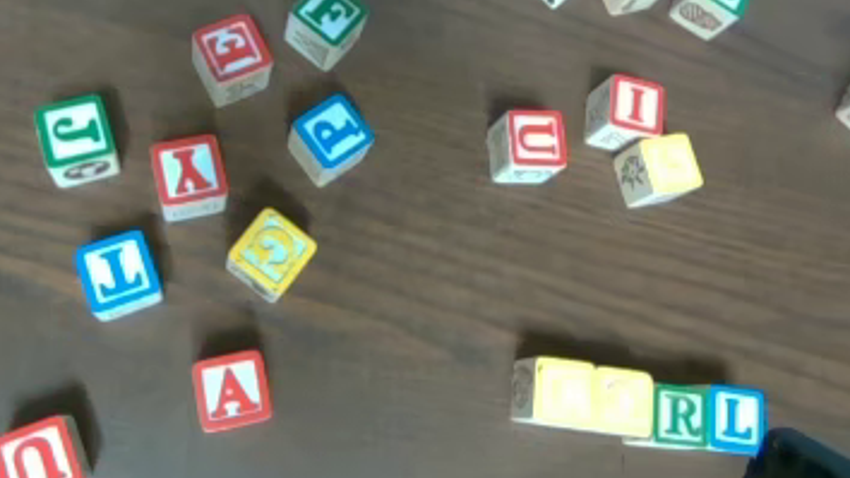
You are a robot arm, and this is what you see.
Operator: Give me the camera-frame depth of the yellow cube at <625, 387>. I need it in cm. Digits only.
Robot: 37.2
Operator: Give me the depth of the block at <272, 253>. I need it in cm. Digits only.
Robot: 35.4
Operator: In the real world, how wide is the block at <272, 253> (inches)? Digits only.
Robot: 1.2
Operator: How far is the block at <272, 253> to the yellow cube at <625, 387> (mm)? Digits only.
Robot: 179
